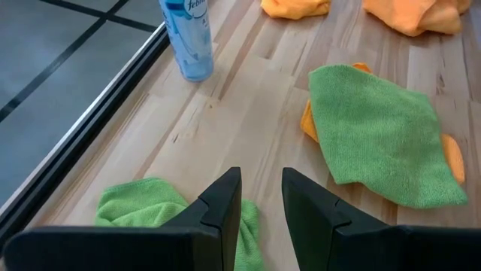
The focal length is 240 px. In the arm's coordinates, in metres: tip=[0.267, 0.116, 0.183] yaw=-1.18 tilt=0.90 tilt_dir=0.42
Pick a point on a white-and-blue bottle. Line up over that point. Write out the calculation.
White-and-blue bottle: pixel (188, 38)
Going straight down, the gripper lands at: (258, 243)
Offset right in the picture ≈ -0.086 m
Offset up in the picture ≈ 0.241 m
Picture right, in the arm's axes = (cos(yaw), sin(yaw)) = (cos(-1.18), sin(-1.18)) = (0.381, -0.925)
Picture up, in the arm's axes = (-sin(yaw), cos(yaw)) = (0.925, 0.381)
Move = offset right × picture right + offset up × picture up = -0.086 × (0.381, -0.925) + 0.241 × (0.925, 0.381) = (0.190, 0.171) m
Target = tip + move = (0.267, 0.116) + (0.190, 0.171) = (0.457, 0.287) m
Length of the move = √(0.190² + 0.171²) = 0.256 m
Lined up before the move (within 0.02 m)? 0.256 ≥ 0.02, so no
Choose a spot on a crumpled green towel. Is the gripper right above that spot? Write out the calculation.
Crumpled green towel: pixel (139, 207)
Going straight down, the gripper lands at: (258, 243)
Offset right in the picture ≈ -0.139 m
Offset up in the picture ≈ 0.039 m
Picture right, in the arm's axes = (cos(yaw), sin(yaw)) = (cos(-1.18), sin(-1.18)) = (0.381, -0.925)
Picture up, in the arm's axes = (-sin(yaw), cos(yaw)) = (0.925, 0.381)
Move = offset right × picture right + offset up × picture up = -0.139 × (0.381, -0.925) + 0.039 × (0.925, 0.381) = (-0.017, 0.143) m
Target = tip + move = (0.267, 0.116) + (-0.017, 0.143) = (0.250, 0.259) m
Length of the move = √((-0.017)² + 0.143²) = 0.144 m
Lined up (within 0.02 m)? 0.144 ≥ 0.02, so no
